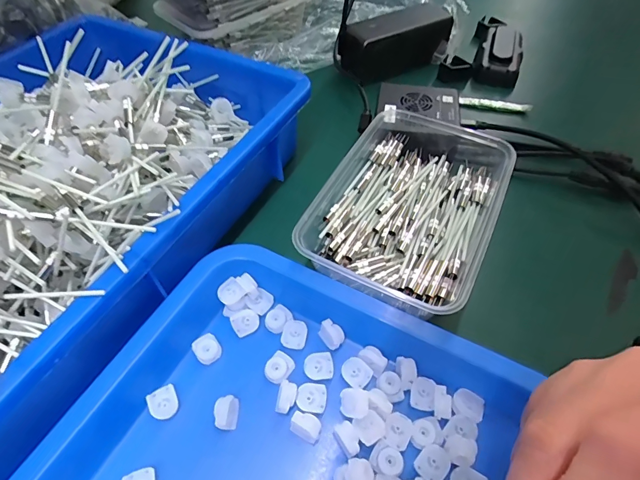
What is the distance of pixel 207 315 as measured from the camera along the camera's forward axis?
0.279m

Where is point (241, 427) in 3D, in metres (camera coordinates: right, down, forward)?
(-0.048, 0.115, 0.236)

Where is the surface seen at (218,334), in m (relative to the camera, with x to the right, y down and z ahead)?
(-0.072, 0.067, 0.272)

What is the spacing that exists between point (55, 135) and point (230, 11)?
0.843ft

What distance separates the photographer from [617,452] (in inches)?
4.14

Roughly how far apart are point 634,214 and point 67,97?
0.471 meters

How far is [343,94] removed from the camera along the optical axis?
1.455 ft

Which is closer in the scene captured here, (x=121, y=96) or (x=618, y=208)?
(x=121, y=96)

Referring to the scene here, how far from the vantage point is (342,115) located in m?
0.437

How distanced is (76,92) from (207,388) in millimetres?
227

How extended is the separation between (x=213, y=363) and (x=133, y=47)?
0.342m

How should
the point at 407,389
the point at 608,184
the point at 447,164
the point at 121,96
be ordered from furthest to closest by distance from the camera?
the point at 608,184
the point at 447,164
the point at 121,96
the point at 407,389

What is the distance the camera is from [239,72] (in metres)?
0.363

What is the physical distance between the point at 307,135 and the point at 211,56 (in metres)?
0.133

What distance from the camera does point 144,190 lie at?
0.243 m

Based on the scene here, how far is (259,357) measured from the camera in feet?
0.864

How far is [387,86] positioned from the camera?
0.369 m

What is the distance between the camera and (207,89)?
15.54 inches

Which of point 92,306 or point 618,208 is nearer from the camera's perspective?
point 92,306

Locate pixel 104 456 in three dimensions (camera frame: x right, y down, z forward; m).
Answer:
(-0.129, 0.129, 0.230)

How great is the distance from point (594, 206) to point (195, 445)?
0.383m

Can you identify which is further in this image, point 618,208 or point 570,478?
point 618,208

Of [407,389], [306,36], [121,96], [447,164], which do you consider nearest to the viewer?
[407,389]
